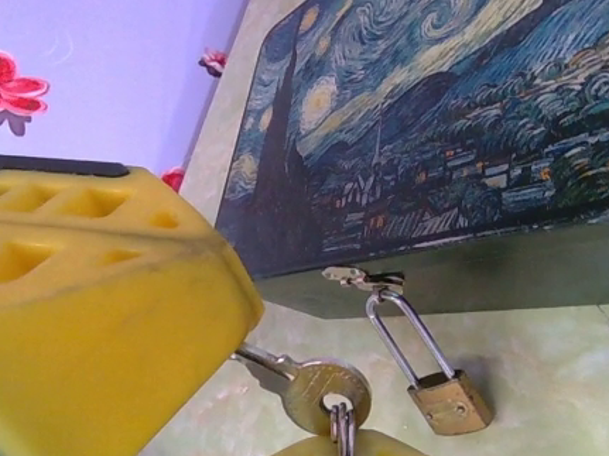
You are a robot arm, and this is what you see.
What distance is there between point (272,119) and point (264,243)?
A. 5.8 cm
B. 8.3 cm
B
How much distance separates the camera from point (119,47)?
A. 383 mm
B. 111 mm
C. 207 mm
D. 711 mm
D
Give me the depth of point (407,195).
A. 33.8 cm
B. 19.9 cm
B
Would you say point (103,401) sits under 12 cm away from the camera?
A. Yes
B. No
A
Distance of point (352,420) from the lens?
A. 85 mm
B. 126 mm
A
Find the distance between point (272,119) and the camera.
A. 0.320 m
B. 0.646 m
A
